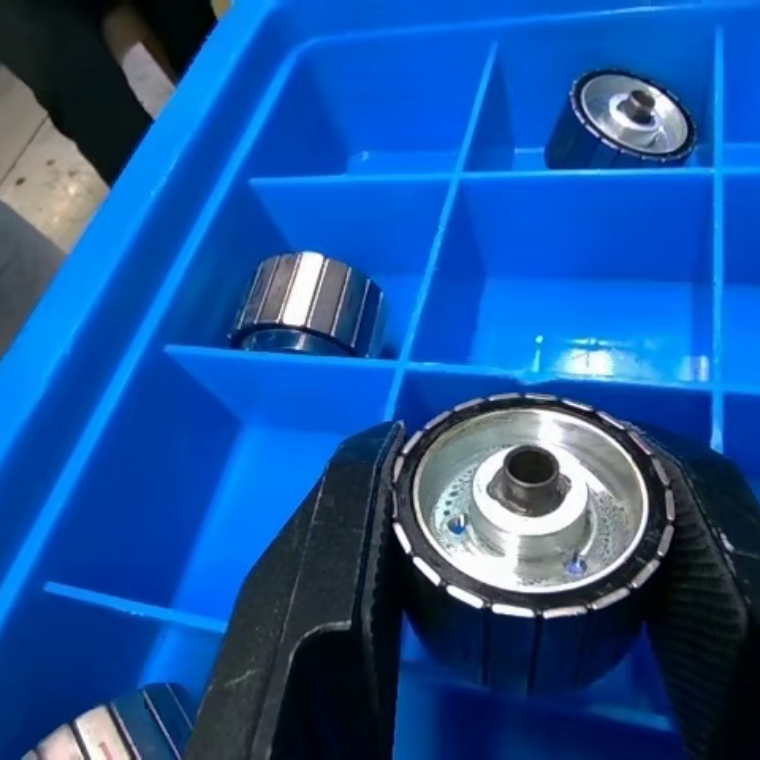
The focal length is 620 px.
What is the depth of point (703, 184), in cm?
12.3
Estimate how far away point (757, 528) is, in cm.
6.7
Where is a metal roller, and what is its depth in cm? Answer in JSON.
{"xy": [309, 304], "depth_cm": 13.2}
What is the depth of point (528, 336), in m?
0.149
